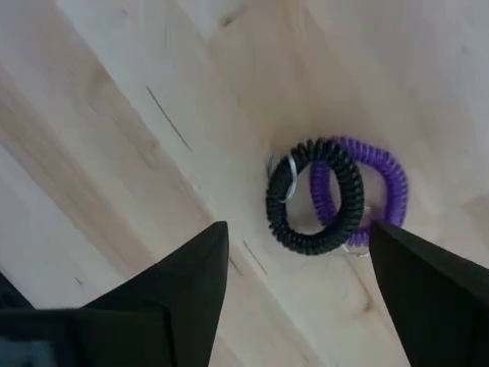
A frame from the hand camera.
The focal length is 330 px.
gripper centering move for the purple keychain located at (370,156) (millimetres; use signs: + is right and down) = 32, -15
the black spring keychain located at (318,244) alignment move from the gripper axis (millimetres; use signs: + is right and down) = 10, 26
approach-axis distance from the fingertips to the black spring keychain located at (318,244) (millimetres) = 41
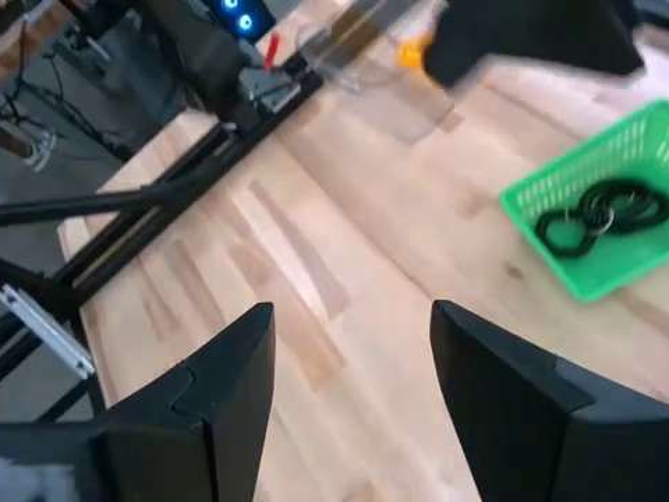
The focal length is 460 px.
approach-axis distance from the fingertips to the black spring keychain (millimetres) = 280
